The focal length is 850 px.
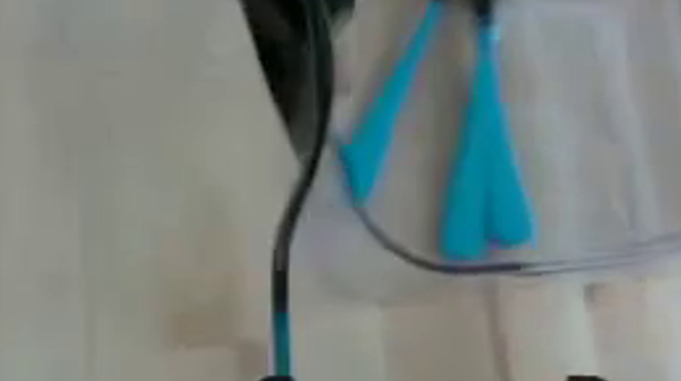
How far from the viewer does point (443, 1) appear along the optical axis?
37.3cm

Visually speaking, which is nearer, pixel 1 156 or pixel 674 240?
pixel 1 156

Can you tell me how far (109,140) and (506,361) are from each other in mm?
174

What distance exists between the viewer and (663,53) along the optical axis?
1.280 feet

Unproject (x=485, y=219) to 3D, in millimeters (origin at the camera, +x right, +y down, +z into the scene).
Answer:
(59, 12, 344)

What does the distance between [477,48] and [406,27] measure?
0.103ft

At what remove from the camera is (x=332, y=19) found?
5.69 inches

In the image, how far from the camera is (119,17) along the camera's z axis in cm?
34.3

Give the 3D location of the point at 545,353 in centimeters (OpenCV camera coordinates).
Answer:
(8.2, 6.5, 33.5)

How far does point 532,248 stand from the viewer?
0.35 meters

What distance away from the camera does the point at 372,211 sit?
0.34 metres

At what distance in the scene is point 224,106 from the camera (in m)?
0.34

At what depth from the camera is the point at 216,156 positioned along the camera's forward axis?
1.094ft

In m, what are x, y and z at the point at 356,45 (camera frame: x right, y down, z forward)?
(0.007, -0.059, 0.359)

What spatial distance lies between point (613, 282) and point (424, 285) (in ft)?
0.27

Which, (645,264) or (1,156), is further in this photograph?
(645,264)

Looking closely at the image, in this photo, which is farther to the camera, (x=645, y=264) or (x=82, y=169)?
(x=645, y=264)

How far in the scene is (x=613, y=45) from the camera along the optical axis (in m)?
0.39

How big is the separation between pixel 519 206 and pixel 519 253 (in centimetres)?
1.9

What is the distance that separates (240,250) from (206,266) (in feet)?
0.05
